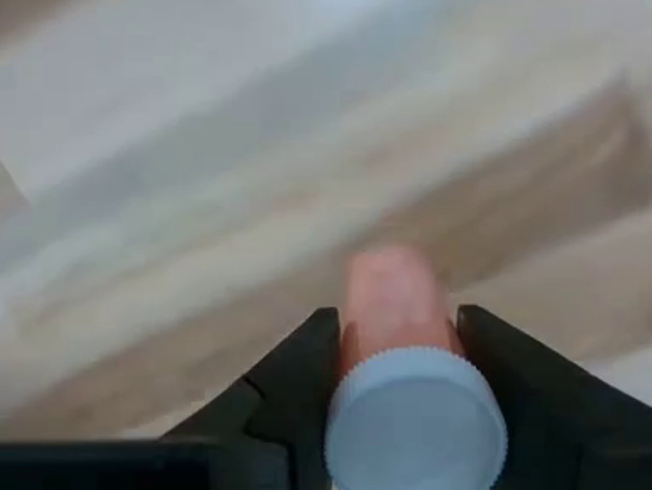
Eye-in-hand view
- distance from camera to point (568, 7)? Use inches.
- It's 6.0 inches away.
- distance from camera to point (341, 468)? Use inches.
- It's 3.0 inches away.
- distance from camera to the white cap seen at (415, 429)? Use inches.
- It's 2.9 inches away.
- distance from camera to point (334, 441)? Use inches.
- It's 2.9 inches away.
